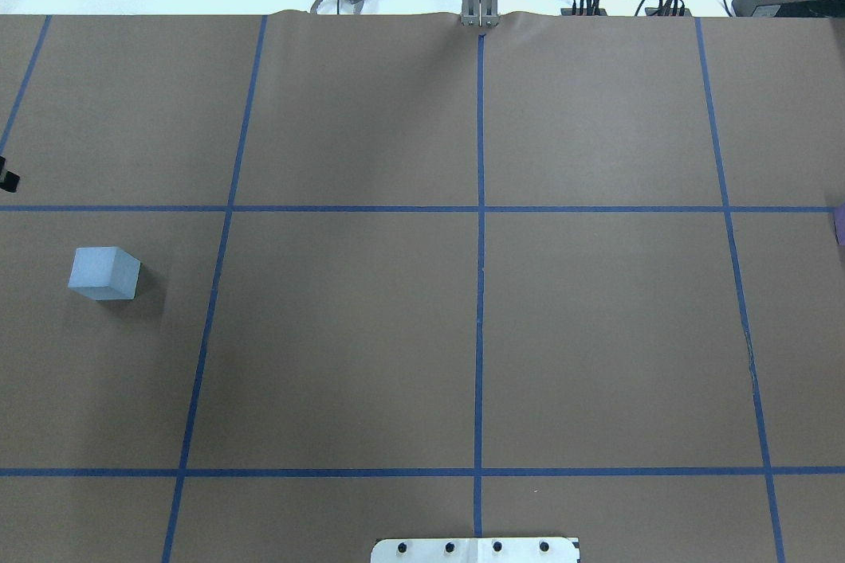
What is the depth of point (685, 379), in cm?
80.6
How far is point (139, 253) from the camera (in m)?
0.86
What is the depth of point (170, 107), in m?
0.96
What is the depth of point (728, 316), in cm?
84.3
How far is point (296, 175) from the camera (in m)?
0.92
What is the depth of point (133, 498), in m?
0.74
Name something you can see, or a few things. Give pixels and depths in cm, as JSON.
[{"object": "black equipment box", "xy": [746, 3], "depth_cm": 114.2}]
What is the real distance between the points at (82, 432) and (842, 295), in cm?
111.9
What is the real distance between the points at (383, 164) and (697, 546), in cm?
73.3
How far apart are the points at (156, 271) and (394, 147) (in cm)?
41.6
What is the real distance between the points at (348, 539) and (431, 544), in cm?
11.0
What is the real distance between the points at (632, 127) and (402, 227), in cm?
43.1
